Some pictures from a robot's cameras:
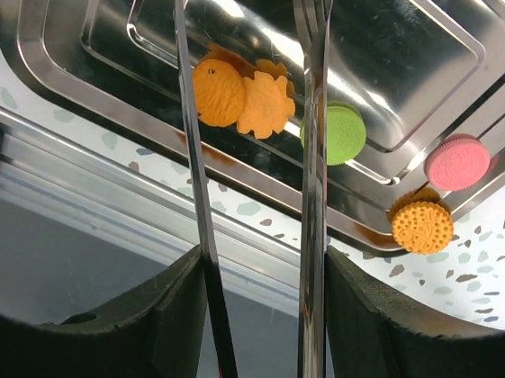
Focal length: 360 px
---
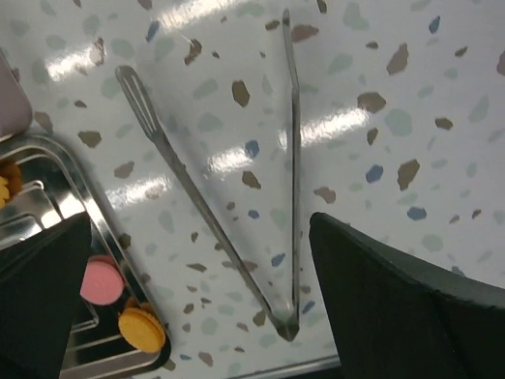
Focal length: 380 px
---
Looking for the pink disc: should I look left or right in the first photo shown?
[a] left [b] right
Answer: [b] right
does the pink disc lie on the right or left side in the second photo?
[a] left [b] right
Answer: [a] left
